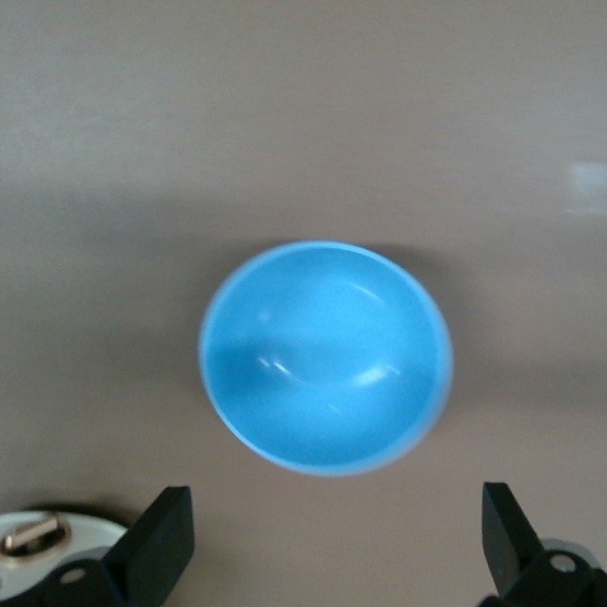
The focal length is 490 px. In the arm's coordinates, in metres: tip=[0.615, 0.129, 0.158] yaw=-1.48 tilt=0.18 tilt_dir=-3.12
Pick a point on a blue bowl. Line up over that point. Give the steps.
Blue bowl: pixel (325, 347)
Where the gripper would land: (356, 344)
Error right in the picture ≈ -0.019 m
Error up in the picture ≈ -0.002 m
Picture right, in the arm's axes = (cos(yaw), sin(yaw)) = (cos(-1.48), sin(-1.48)) = (0.091, -0.996)
Picture up, in the arm's axes = (-sin(yaw), cos(yaw)) = (0.996, 0.091)
Move = error right * picture right + error up * picture up = -0.019 * (0.091, -0.996) + (-0.002) * (0.996, 0.091) = (-0.004, 0.019) m
Goal = tip + move = (0.615, 0.129) + (-0.004, 0.019) = (0.611, 0.148) m
Distance to move = sqrt((-0.004)^2 + 0.019^2) = 0.019 m
Lined up before the move (within 0.02 m)? 0.019 < 0.02, so yes
